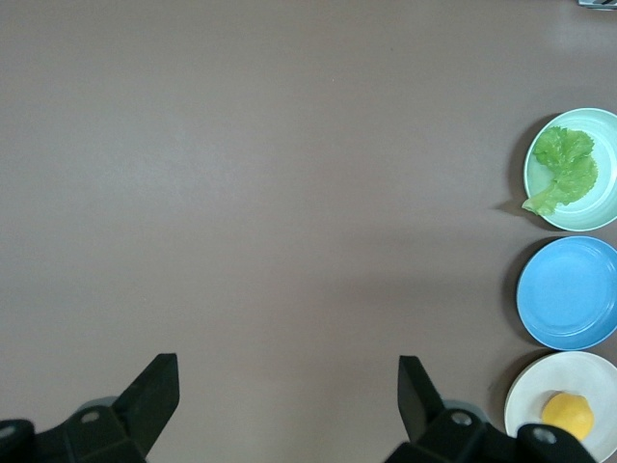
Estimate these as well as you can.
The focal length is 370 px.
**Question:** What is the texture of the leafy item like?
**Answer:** It has a crinkled surface with ruffled edges.

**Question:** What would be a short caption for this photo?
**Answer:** Colorful dishes beside a robot gripper

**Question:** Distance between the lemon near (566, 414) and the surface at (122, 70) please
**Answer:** 36.2 inches

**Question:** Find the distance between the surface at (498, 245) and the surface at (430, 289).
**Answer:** 5.5 inches

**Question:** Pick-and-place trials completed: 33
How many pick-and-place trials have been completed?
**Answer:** 33 pick-and-place trials have been completed.

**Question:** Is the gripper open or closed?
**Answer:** It is open

